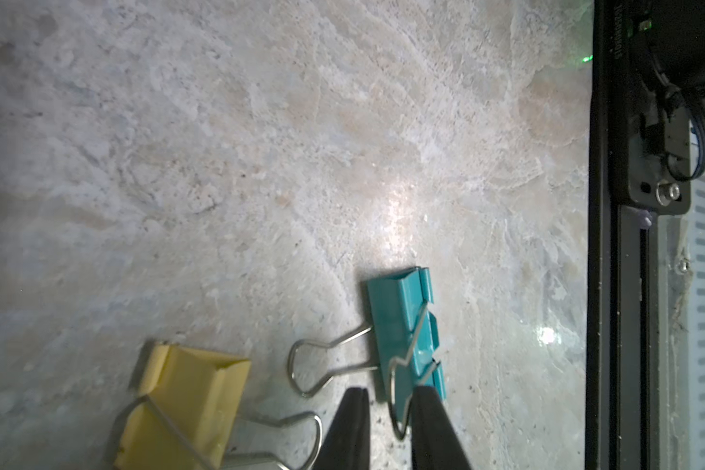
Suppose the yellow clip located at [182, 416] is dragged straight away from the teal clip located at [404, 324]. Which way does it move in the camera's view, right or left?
Left.
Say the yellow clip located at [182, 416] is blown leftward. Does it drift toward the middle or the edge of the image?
The edge.
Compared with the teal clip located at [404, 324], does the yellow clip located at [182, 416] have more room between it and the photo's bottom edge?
No.
